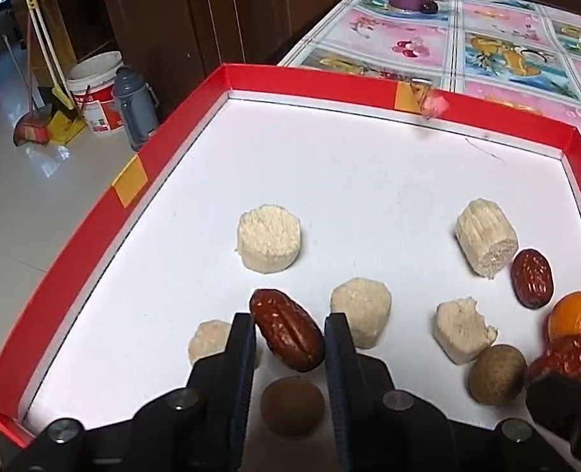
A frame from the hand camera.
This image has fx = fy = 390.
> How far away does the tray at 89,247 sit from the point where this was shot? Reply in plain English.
The depth at the tray at 89,247 is 0.168 metres.
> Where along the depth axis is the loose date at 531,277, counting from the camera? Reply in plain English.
Along the camera's viewing axis, the loose date at 531,277 is 0.151 metres out.
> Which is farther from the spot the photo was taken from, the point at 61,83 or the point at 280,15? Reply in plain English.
From the camera's viewpoint, the farther of the point at 61,83 and the point at 280,15 is the point at 61,83.
